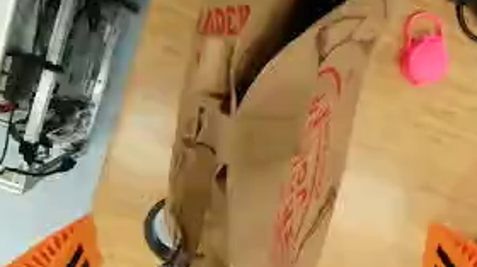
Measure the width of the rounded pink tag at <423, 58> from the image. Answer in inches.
1.8in
